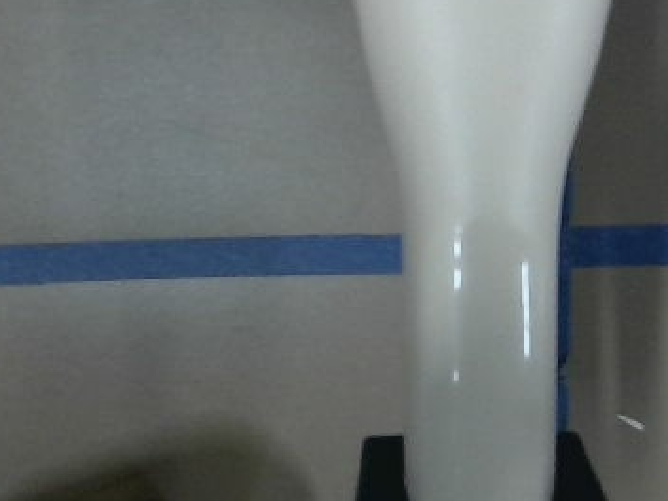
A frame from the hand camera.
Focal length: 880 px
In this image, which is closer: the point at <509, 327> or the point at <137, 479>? the point at <509, 327>
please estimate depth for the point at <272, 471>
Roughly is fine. 9 inches
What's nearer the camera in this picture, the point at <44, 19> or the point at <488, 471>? the point at <488, 471>
